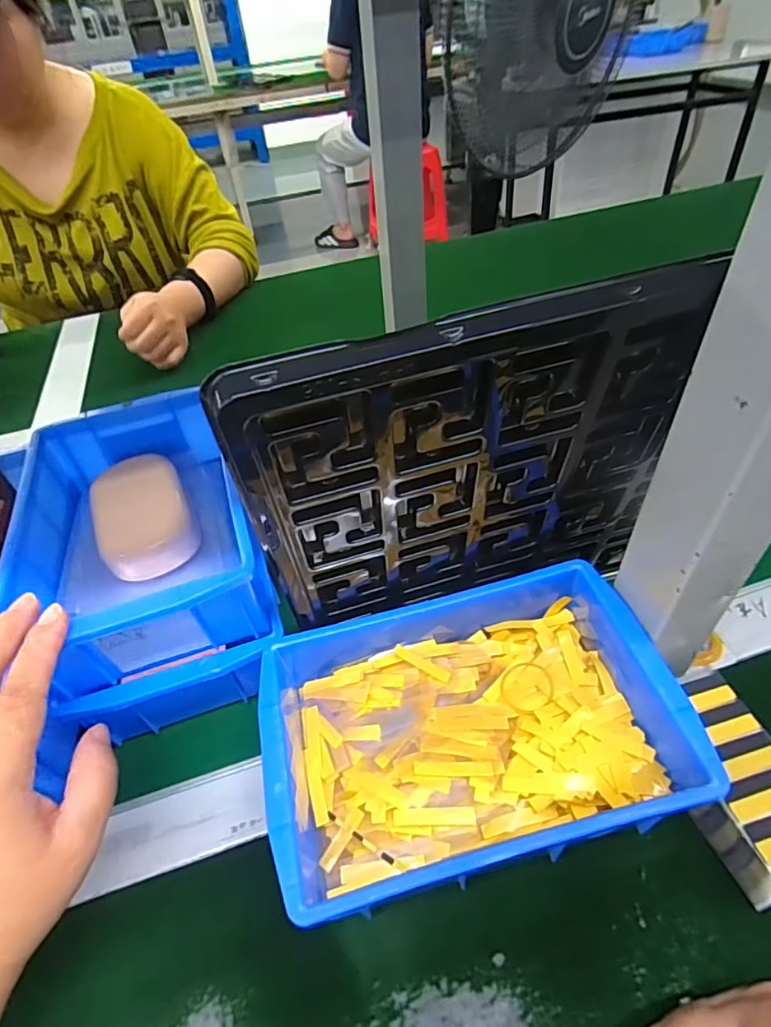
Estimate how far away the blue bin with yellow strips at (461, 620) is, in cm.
29.3
